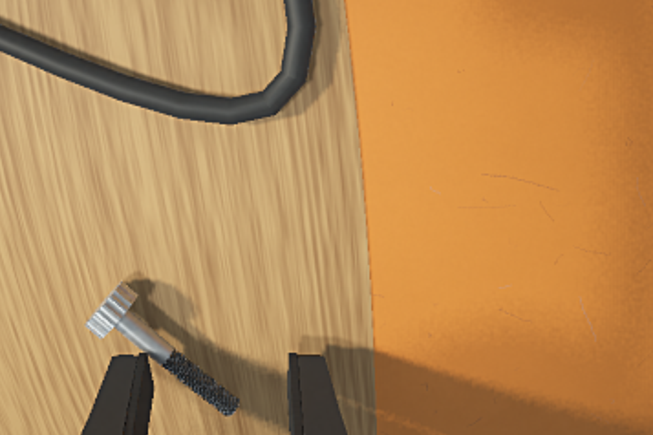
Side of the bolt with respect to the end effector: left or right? left
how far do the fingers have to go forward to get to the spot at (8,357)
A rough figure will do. 12 millimeters
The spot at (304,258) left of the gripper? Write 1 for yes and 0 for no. 0
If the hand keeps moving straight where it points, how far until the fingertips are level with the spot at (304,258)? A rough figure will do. 12 millimeters
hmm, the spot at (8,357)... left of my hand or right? left
